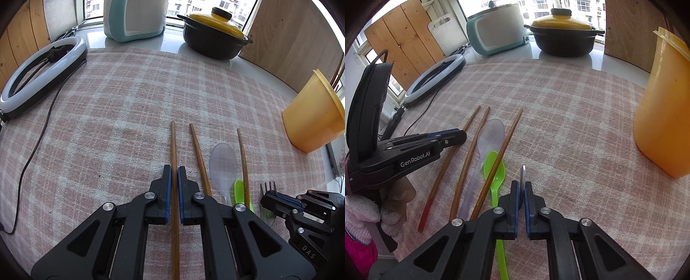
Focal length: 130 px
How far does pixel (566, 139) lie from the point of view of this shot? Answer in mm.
~146 mm
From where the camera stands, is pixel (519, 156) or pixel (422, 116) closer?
Pixel (519, 156)
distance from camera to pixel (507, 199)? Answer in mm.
~96 mm
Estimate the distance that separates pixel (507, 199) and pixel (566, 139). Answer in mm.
~95 mm
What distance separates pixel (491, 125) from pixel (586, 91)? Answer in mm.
~153 mm
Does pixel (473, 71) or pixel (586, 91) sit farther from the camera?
Pixel (473, 71)
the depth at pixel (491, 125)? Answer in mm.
~178 mm
